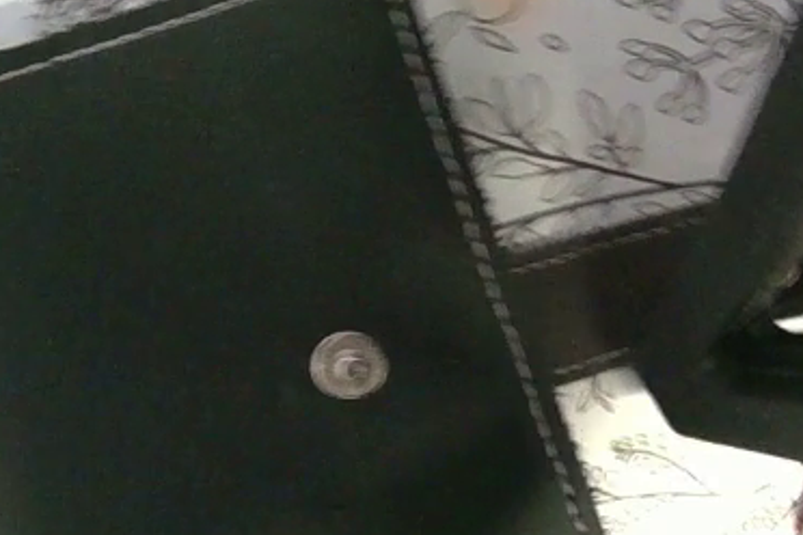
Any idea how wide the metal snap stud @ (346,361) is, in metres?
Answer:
0.011 m
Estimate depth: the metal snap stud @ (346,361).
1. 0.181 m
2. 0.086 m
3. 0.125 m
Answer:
3
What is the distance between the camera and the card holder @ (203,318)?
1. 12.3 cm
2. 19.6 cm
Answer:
1
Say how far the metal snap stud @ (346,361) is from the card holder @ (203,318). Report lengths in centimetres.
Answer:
1.9 cm
